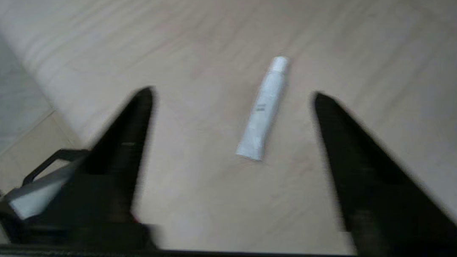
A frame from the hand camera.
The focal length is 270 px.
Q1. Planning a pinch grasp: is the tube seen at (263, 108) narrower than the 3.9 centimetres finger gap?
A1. Yes.

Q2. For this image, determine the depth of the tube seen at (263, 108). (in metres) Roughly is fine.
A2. 0.18 metres.

